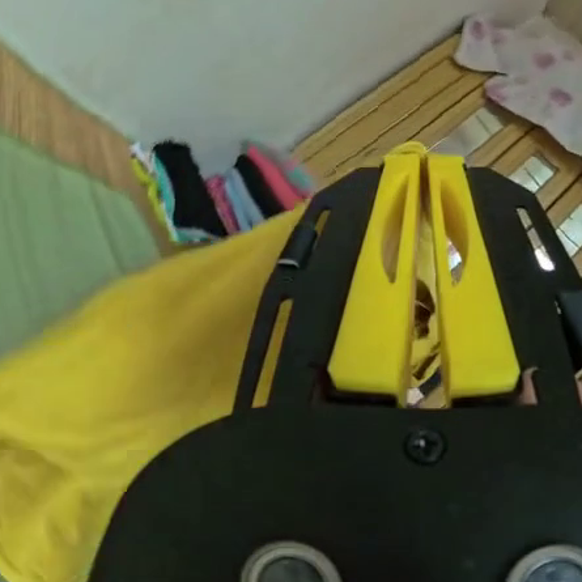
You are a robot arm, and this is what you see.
[INFO] pixel (266, 58) camera distance: 103.0 cm
[INFO] deeper object, pixel (126, 50) vs pixel (444, 30): pixel (444, 30)
[INFO] pixel (497, 3) camera range: 127.7 cm
[INFO] depth difference (pixel (340, 50) farther than pixel (98, 89)): 33.7 cm
[INFO] range to pixel (188, 156): 106.1 cm
